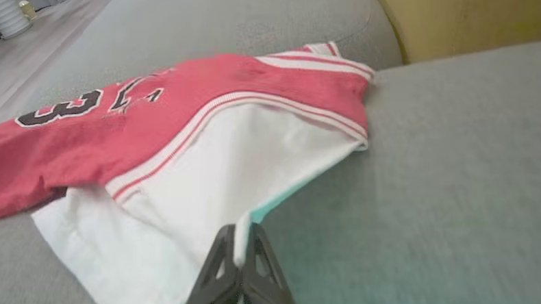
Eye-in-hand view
<question>Give me the depth of the garment at (222, 181). (Unit: centimeters)</question>
<answer>It's about 15 cm away.</answer>
<question>distance from camera to the point at (506, 260) (centimeters)?</question>
<answer>The depth is 12 cm.</answer>
<question>Compared with the point at (362, 27), is the point at (374, 161) farther from the camera? Return a boolean.</question>
<answer>False</answer>
<question>Find the distance between the point at (23, 148) and the camera. (Unit: centimeters)</question>
<answer>I'd say 23 cm.</answer>
<question>between the point at (42, 285) and the point at (151, 295) which is further from camera</question>
<answer>The point at (42, 285) is the more distant one.</answer>
<question>At what distance from the camera does the point at (408, 175) appear (centimeters)?</question>
<answer>Looks like 17 cm.</answer>
<question>From the garment at (222, 181), how far is the point at (374, 161) (centimeters)?</question>
<answer>Roughly 8 cm.</answer>
<question>How distant is the point at (42, 285) from the point at (408, 175) (centimeters)?</question>
<answer>~20 cm</answer>
